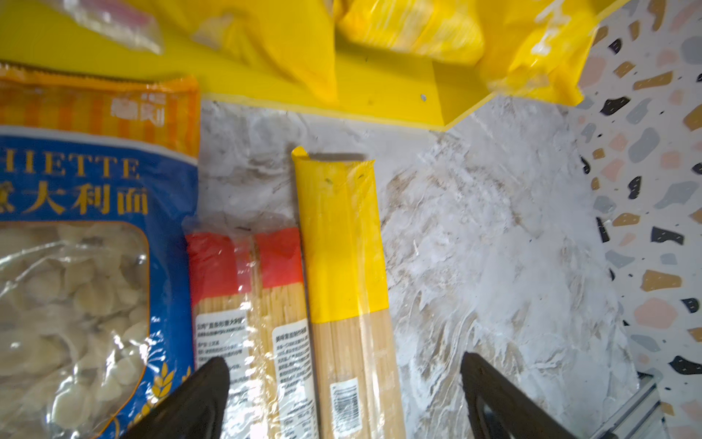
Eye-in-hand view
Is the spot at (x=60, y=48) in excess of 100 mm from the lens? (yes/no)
Yes
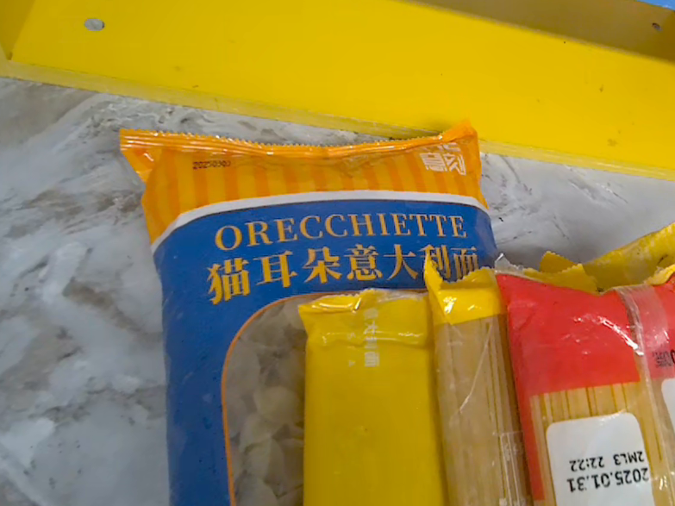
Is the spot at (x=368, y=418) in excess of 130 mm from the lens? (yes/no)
Yes
